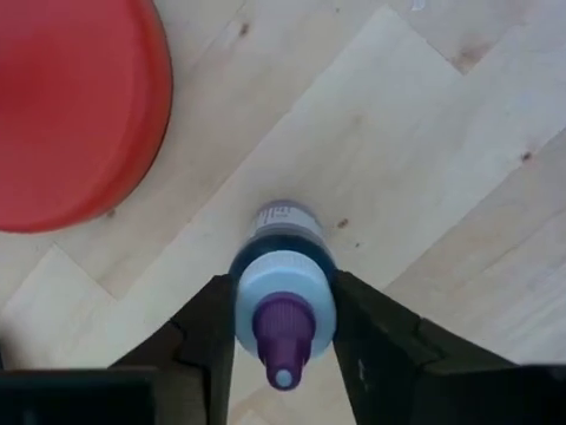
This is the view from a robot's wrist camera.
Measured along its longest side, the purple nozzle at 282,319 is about two centimetres.
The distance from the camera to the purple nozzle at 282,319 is nine centimetres.
